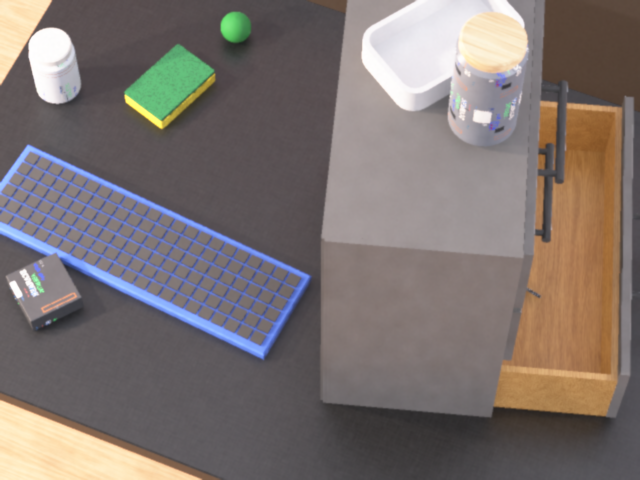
what is distance between the tray located at (422, 48) and the jar located at (54, 65)
In feet, please.
Answer: 2.0 feet
Could you check which is nearer to the camera, the tray located at (422, 48) or the jar located at (54, 65)?
Answer: the tray
How far into the scene is the box located at (45, 291), counting from the camera in feet?
Answer: 7.6 feet
